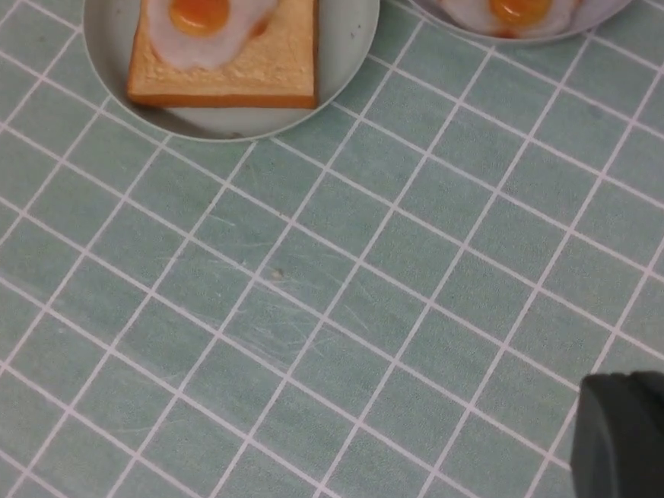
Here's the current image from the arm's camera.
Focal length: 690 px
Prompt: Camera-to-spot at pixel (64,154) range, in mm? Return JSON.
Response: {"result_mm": 444}

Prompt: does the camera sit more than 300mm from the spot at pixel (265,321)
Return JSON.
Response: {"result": true}

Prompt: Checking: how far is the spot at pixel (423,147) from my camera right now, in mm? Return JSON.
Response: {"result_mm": 427}

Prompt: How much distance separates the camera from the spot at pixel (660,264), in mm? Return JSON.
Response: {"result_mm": 395}

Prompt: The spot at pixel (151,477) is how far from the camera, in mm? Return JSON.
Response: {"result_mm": 386}

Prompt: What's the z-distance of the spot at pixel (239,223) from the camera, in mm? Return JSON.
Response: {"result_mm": 422}

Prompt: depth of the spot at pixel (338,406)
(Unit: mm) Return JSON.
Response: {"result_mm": 388}

